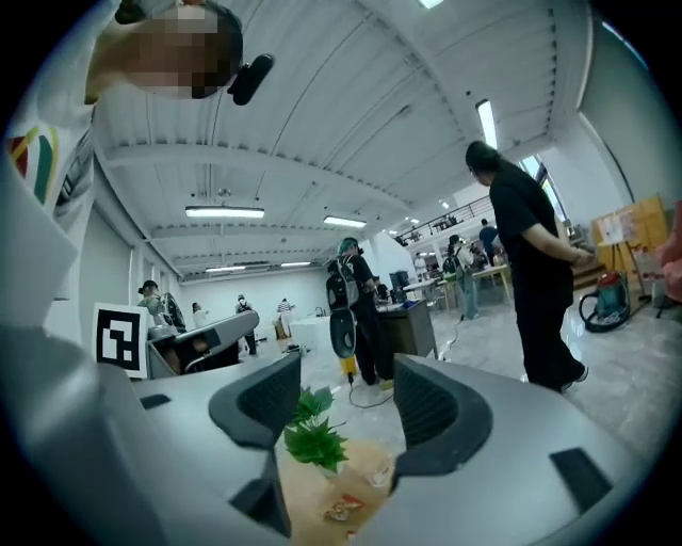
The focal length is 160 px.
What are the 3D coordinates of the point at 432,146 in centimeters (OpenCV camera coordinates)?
(141.4, -204.3, 198.2)

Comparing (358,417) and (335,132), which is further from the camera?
(335,132)

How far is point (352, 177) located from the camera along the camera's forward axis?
8.290 feet

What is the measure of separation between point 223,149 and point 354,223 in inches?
111.23

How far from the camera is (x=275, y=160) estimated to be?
1701 mm

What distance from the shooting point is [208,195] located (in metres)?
1.89

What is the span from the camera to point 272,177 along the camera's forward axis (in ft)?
6.74

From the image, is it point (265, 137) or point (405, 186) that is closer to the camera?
point (265, 137)

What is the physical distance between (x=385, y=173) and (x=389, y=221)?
72.32 inches

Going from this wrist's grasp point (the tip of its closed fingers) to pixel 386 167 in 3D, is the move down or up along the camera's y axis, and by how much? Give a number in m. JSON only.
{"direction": "up", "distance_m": 1.877}

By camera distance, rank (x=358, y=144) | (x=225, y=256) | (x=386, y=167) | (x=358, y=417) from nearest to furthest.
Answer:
1. (x=358, y=417)
2. (x=358, y=144)
3. (x=386, y=167)
4. (x=225, y=256)

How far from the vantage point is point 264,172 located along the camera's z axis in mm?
1911

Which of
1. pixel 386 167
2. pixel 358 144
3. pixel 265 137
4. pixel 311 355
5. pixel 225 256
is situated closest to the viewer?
pixel 265 137

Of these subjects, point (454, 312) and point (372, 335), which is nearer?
point (372, 335)

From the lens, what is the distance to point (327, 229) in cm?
442.1

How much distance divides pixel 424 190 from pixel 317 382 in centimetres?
431.1

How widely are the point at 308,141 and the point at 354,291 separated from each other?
6.156 ft

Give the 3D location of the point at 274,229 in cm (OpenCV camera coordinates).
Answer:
(-162.5, -104.6, 354.1)

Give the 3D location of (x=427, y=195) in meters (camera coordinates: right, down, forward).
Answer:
(2.090, -1.954, 3.504)

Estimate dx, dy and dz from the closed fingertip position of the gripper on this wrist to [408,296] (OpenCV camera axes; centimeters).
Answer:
(75.9, 20.9, 167.2)

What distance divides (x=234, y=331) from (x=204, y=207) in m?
2.62

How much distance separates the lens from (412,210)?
3837 mm

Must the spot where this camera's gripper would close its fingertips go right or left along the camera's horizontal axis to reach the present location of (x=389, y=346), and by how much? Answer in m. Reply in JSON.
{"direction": "right", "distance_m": 0.471}

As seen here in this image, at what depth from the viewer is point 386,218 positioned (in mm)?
4323

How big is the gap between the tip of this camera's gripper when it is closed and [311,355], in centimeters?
325.9

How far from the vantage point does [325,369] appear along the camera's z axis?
215.5 cm

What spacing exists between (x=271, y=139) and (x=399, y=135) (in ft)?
5.49
